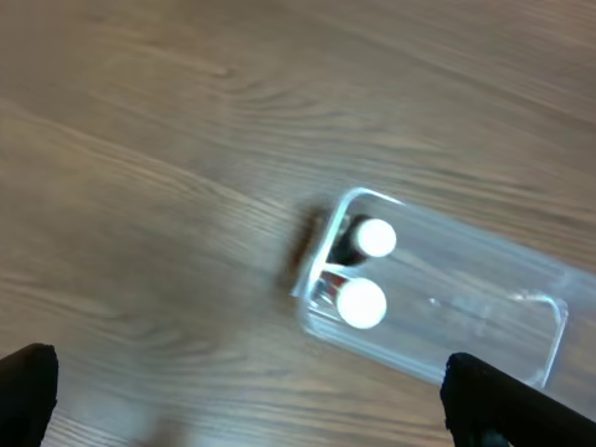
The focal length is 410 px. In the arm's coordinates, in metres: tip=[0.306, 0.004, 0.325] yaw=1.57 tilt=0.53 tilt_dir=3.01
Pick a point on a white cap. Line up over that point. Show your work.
White cap: pixel (361, 304)
Going straight down, the gripper lands at: (222, 277)
Error right in the image: about 0.099 m
Error up in the image: about -0.010 m
Image right, in the arm's axes = (cos(yaw), sin(yaw)) = (cos(1.57), sin(1.57)) = (0.001, 1.000)
Image up, in the arm's axes = (-sin(yaw), cos(yaw)) = (-1.000, 0.001)
Move = error right * image right + error up * image up = 0.099 * (0.001, 1.000) + (-0.010) * (-1.000, 0.001) = (0.010, 0.099) m
Goal = tip + move = (0.306, 0.004) + (0.010, 0.099) = (0.316, 0.103) m
Distance to move = sqrt(0.010^2 + 0.099^2) = 0.100 m
Lined up already (within 0.02 m)? 0.100 >= 0.02, so no
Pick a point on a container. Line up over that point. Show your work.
Container: pixel (486, 299)
Going straight down, the gripper lands at: (222, 277)
Error right in the image: about 0.292 m
Error up in the image: about -0.024 m
Image right, in the arm's axes = (cos(yaw), sin(yaw)) = (cos(1.57), sin(1.57)) = (0.001, 1.000)
Image up, in the arm's axes = (-sin(yaw), cos(yaw)) = (-1.000, 0.001)
Move = error right * image right + error up * image up = 0.292 * (0.001, 1.000) + (-0.024) * (-1.000, 0.001) = (0.024, 0.292) m
Goal = tip + move = (0.306, 0.004) + (0.024, 0.292) = (0.330, 0.296) m
Distance to move = sqrt(0.024^2 + 0.292^2) = 0.293 m
Lined up already (within 0.02 m)? 0.293 >= 0.02, so no
